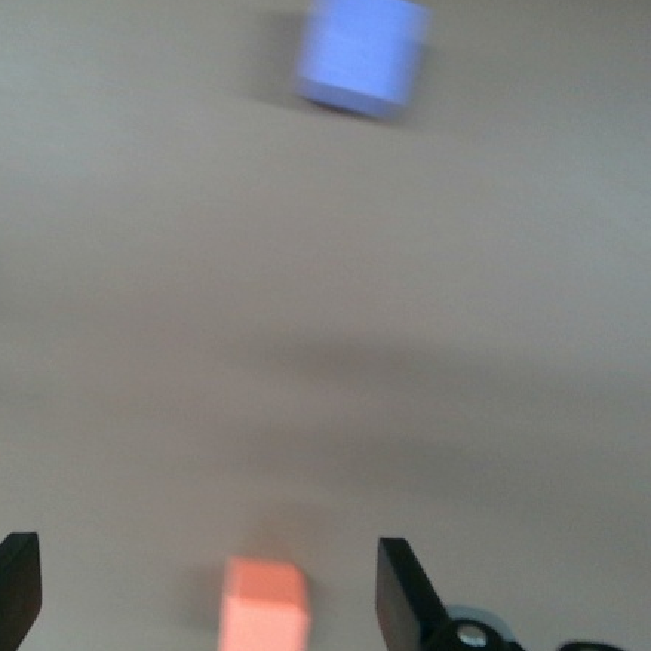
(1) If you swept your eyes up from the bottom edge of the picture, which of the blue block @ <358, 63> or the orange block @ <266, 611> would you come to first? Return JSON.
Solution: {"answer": "the orange block"}
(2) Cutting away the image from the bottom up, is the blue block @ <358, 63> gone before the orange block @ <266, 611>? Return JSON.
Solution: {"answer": "no"}
